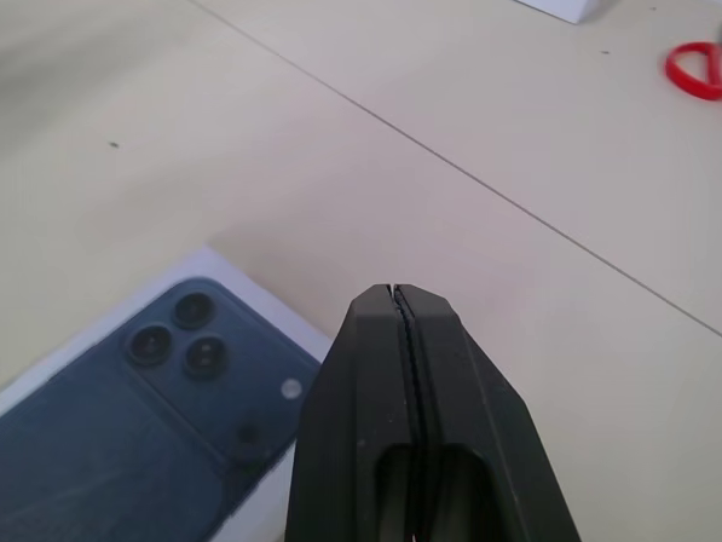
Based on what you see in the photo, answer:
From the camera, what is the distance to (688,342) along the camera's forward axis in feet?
0.688

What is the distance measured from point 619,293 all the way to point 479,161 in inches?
3.99

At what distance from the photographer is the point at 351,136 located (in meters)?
0.276

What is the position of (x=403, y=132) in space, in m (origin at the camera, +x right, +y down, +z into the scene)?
(0.025, -0.082, 0.281)

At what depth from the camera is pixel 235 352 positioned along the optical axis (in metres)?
0.159

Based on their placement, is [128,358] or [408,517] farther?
[128,358]

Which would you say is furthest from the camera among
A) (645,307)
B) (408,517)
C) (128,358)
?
(645,307)

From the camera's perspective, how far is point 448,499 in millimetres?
62

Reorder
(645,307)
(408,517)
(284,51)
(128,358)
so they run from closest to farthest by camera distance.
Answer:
(408,517) → (128,358) → (645,307) → (284,51)

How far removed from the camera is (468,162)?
0.269 metres

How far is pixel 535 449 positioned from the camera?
61 mm

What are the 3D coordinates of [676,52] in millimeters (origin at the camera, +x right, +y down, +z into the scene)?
(233, -161, 352)

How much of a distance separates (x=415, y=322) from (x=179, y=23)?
357 millimetres

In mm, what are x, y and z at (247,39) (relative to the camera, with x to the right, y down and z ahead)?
(-81, -165, 335)

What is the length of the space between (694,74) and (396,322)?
15.34 inches

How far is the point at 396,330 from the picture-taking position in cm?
7.4

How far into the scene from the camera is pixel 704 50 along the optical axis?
1.185ft

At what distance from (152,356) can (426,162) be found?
0.176 meters

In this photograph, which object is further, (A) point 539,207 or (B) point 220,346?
(A) point 539,207

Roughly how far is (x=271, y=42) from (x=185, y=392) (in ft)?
0.897

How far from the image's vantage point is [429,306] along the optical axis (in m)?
0.081

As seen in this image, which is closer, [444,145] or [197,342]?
[197,342]
